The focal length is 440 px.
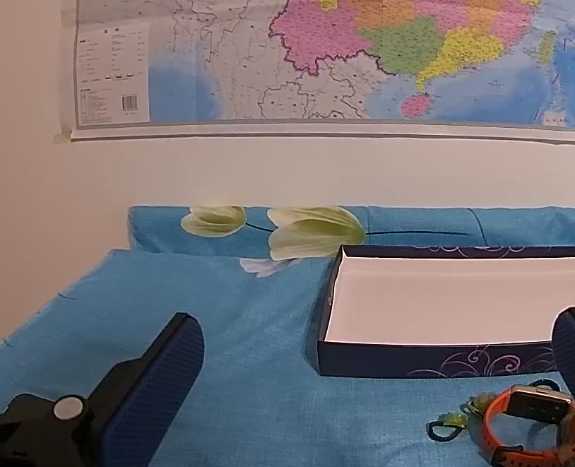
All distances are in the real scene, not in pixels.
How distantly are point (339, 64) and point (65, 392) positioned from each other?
1.495 ft

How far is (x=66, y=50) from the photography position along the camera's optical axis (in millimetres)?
558

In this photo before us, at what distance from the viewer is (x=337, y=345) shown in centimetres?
30.1

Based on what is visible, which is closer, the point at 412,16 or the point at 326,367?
the point at 326,367

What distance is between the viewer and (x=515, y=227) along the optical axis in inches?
19.73

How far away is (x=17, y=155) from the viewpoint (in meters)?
0.633

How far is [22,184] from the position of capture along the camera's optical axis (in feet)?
2.126

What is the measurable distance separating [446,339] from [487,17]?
0.385m

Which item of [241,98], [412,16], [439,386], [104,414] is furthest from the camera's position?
[241,98]

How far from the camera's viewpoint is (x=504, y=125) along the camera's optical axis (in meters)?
0.486

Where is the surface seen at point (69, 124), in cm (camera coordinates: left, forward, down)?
(34.2, 59.5, -15.4)

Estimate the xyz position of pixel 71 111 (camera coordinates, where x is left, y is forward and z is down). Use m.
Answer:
(0.337, 0.588, -0.171)

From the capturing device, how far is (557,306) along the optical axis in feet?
1.167

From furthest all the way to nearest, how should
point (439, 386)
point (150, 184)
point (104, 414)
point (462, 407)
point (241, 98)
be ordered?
point (150, 184)
point (241, 98)
point (439, 386)
point (462, 407)
point (104, 414)

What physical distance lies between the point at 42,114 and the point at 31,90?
0.153 feet

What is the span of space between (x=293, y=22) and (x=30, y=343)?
0.459 metres

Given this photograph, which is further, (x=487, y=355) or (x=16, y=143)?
(x=16, y=143)

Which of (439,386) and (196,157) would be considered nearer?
(439,386)

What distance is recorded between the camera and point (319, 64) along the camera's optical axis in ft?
1.655

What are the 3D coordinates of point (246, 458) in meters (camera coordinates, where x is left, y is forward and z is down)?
(0.030, 0.241, 0.137)

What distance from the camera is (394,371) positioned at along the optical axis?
30.0 cm

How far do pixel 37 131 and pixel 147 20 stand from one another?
0.867 ft

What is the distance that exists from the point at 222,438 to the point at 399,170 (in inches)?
15.44
